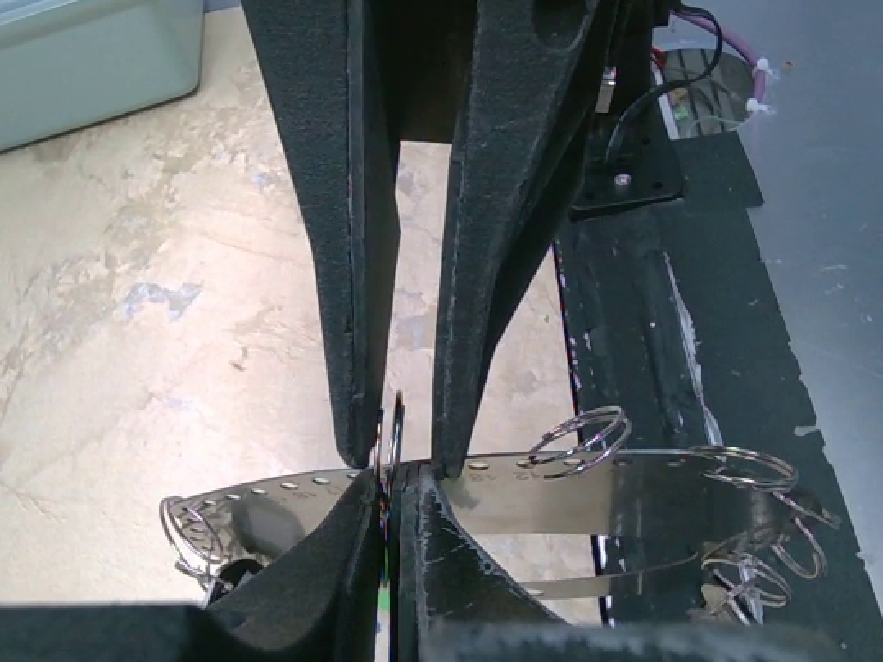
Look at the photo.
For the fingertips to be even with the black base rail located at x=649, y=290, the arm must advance 0.212 m.
